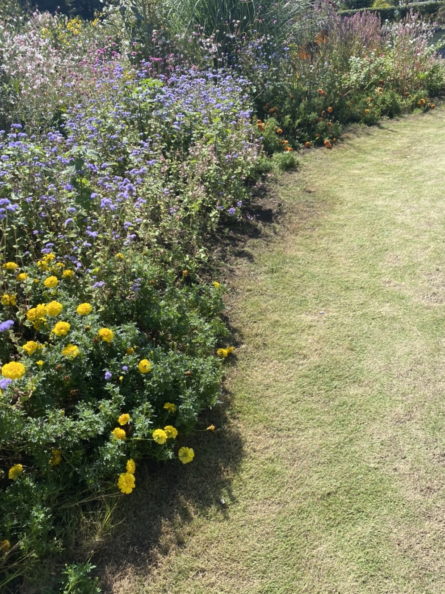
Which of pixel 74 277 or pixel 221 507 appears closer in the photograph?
pixel 221 507

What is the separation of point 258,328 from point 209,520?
1.41 meters

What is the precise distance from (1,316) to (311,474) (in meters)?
1.79

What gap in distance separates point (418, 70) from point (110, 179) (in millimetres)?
6458

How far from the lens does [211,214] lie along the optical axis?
4051 mm

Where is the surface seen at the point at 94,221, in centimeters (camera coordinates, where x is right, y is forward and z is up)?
(-84, 303, 50)

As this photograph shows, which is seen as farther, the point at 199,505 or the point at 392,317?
the point at 392,317

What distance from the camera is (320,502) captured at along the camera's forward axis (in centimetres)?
214

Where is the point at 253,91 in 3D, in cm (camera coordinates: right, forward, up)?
(41, 614, 273)

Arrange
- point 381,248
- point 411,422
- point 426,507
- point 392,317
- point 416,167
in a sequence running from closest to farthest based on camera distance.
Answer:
point 426,507 < point 411,422 < point 392,317 < point 381,248 < point 416,167

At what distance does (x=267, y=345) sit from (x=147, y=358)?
0.98 metres

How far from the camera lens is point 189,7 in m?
7.05

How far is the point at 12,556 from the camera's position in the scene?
72.3 inches

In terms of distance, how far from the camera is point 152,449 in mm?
2207

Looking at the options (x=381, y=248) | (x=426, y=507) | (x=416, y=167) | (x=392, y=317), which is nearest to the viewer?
(x=426, y=507)

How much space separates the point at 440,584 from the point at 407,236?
2.99m

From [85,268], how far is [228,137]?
7.75 ft

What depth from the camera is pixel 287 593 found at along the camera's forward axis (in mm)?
1826

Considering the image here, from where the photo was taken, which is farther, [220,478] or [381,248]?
[381,248]

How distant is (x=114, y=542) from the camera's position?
1997 mm

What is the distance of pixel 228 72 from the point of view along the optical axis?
6253 mm

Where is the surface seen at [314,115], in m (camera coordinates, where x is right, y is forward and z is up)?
(1.26, 6.31, 2.48)

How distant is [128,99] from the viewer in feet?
15.2
